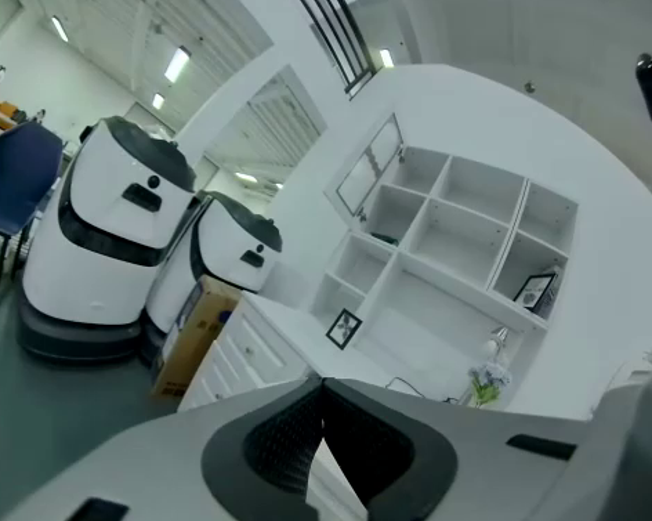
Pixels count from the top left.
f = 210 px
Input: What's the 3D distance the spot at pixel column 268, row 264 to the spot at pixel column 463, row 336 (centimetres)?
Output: ~114.4 centimetres
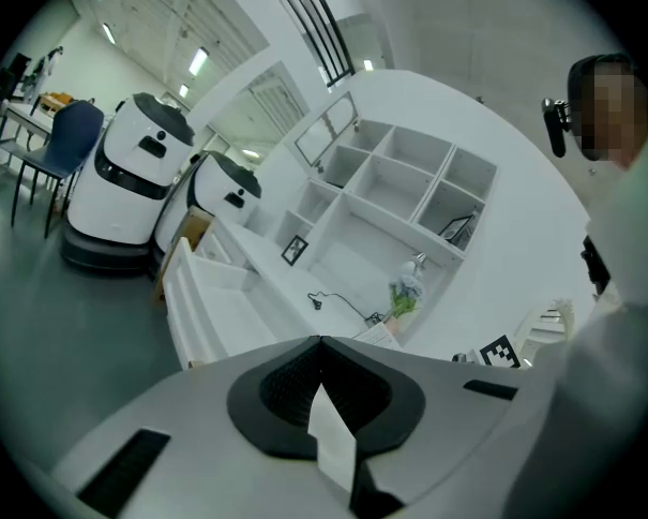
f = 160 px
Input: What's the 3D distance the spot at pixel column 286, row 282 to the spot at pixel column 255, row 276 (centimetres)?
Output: ~12.1 centimetres
